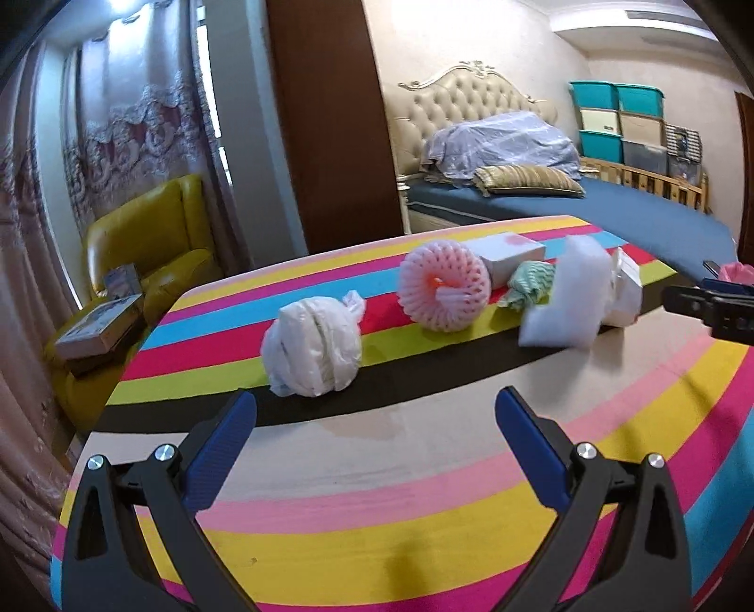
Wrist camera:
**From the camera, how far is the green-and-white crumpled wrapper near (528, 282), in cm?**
It's 23.5 centimeters away.

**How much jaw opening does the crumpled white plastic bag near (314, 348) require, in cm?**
Approximately 7.8 centimeters.

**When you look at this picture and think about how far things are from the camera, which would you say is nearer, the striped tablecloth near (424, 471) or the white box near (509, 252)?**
The striped tablecloth is the nearer one.

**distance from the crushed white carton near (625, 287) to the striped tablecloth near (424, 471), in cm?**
About 20.7 centimeters.

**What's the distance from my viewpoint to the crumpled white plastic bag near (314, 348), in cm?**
Maybe 18.9 centimeters.

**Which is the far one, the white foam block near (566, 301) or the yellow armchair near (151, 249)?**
The yellow armchair is the more distant one.

